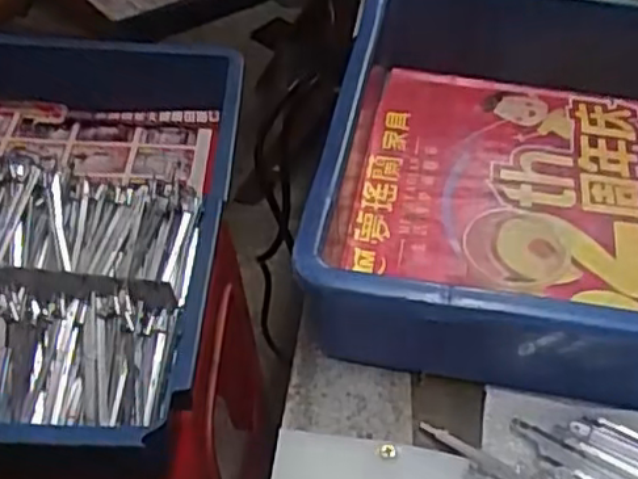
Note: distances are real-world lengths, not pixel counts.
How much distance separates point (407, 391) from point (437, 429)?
0.03 meters

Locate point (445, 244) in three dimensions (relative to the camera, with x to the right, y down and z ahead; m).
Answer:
(0.072, 0.004, 0.452)

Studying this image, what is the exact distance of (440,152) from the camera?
0.51 meters

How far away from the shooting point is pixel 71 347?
1.676ft

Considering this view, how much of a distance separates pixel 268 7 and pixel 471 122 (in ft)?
4.09

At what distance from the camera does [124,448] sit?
0.47 m

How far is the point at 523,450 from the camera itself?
0.36 m

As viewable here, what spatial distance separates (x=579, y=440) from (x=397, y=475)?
0.282 ft

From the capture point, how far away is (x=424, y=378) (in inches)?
15.63

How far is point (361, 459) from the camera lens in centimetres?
35.6

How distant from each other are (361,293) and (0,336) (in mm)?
269

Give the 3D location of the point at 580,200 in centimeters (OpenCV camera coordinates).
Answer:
(15.9, -2.3, 48.5)

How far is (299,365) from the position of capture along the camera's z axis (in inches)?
15.61

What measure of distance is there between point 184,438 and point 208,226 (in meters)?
0.16

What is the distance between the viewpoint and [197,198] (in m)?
0.59

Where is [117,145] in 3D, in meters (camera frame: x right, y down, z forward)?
(-0.185, -0.085, 0.756)

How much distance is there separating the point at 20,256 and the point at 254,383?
35.6cm

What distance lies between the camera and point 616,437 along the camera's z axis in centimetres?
35.6
